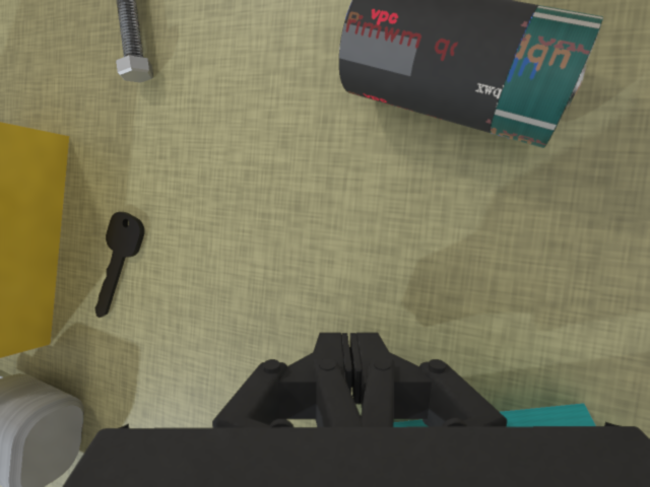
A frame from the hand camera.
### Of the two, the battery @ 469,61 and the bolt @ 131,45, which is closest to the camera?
The battery

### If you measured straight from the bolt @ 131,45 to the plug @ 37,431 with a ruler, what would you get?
6.7 inches

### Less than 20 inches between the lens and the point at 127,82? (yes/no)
Yes

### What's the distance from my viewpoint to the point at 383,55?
4.4 inches

